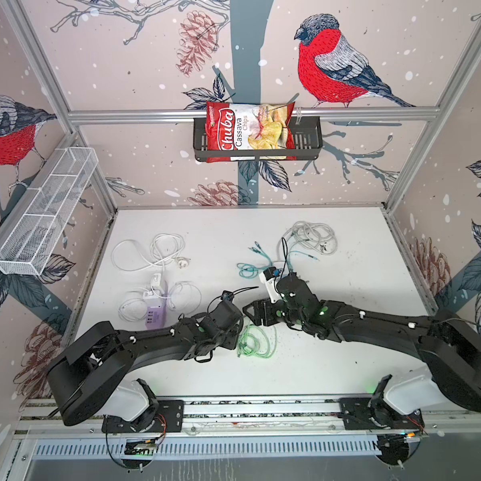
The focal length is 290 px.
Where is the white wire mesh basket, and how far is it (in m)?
(29, 243), 0.726 m
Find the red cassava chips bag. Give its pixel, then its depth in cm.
(236, 126), 90.8 cm
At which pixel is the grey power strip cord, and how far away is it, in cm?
(320, 237), 113.2 cm
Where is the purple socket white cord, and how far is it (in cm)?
(167, 249), 110.3 cm
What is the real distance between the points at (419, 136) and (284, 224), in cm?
57.2
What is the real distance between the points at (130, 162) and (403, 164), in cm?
106.1
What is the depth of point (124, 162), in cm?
113.2
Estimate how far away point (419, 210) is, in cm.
108.3
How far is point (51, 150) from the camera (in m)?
0.91
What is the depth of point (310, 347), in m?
0.86
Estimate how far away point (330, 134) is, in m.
1.05
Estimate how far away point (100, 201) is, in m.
1.22
